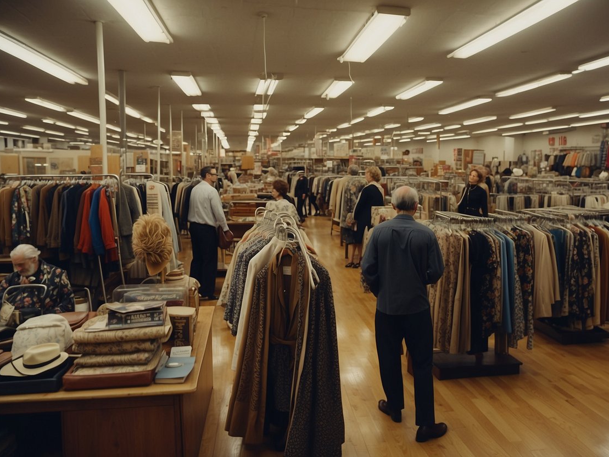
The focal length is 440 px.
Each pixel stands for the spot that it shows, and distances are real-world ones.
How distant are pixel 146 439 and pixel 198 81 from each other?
854 cm

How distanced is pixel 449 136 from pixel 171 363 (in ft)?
82.2

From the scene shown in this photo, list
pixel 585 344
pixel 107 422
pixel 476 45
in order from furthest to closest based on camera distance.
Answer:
pixel 476 45, pixel 585 344, pixel 107 422

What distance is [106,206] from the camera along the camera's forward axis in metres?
4.44

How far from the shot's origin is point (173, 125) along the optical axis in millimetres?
17082

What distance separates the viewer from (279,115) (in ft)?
50.7

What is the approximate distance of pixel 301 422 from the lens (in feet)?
7.99

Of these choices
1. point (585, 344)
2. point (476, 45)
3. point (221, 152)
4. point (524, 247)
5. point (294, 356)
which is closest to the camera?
point (294, 356)

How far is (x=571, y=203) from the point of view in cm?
776

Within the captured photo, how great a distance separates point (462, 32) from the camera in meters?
6.01

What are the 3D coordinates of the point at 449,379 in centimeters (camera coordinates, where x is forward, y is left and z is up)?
(391, -129, -135)

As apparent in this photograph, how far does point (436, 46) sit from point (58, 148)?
2272cm

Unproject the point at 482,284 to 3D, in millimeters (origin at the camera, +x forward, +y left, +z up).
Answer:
(3660, -1487, -466)

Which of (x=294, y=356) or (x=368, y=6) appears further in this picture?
(x=368, y=6)

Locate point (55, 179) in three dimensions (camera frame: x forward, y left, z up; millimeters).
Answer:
(6973, 3895, 769)

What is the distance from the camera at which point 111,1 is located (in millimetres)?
4585

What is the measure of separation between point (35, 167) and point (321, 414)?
36.2 ft

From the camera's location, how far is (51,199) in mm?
4601

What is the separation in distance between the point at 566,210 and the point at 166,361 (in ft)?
15.0

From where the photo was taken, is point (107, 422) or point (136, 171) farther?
point (136, 171)

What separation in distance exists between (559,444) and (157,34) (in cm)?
606

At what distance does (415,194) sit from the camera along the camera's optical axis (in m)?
3.23
